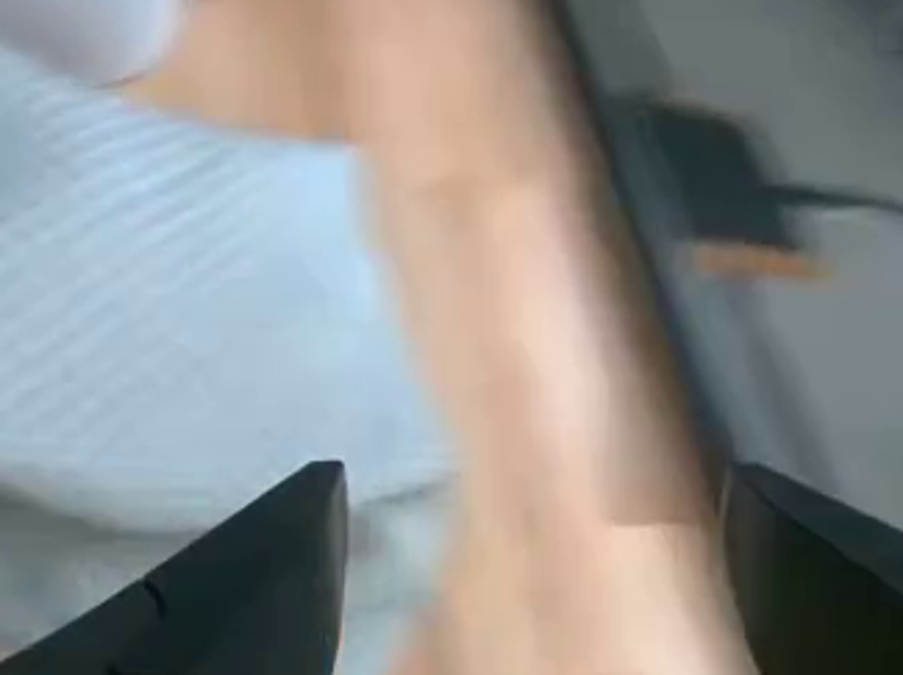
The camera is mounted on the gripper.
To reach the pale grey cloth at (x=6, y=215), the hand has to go left.
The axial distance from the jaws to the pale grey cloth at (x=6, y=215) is 13 cm.
